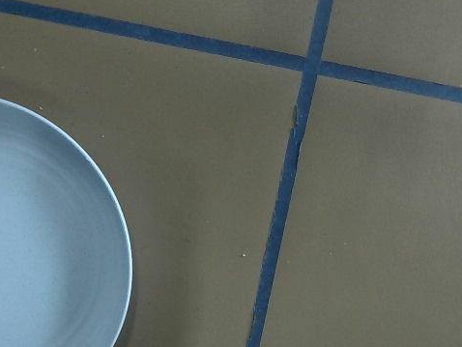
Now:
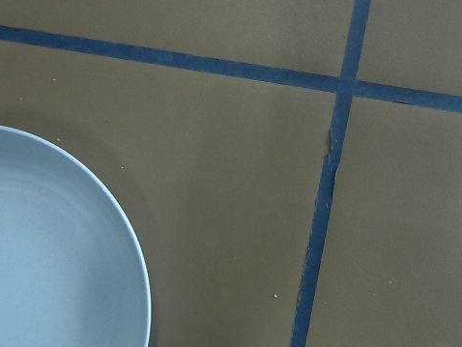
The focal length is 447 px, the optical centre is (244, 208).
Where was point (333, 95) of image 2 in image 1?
[300, 73]
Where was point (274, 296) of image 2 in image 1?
[243, 255]
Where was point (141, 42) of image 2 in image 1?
[120, 15]
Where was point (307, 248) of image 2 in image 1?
[273, 213]
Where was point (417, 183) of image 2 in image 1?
[371, 156]
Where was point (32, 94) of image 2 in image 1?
[13, 63]
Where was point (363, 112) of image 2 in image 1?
[326, 90]
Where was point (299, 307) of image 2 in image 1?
[264, 265]
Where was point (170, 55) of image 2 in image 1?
[148, 30]
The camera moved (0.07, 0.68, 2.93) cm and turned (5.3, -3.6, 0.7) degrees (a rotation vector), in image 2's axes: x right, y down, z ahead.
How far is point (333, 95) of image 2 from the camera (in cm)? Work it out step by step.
Match in image 1: (300, 73)
Lens distortion: small
Corrected for the turn = (300, 73) rotated by (-5.3, 3.6, -0.7) degrees = (326, 115)
Shift in y = 115 - 95 = 20 px
Pixels from centre = 115 - 208 = -93 px
Depth = (focal length * move down - pixels from centre * move ahead) / shift = (447 * 0.68 - (-93) * 2.93) / 20 = (303.96 - (-272.49)) / 20 = 576.45 / 20 = 28.8 cm
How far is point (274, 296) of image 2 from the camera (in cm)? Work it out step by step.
Match in image 1: (243, 255)
Lens distortion: small
Corrected for the turn = (243, 255) rotated by (-5.3, 3.6, -0.7) degrees = (272, 297)
Shift in x = 272 - 274 = -2 px, too small to triangulate
Depth ~ 28.8 cm
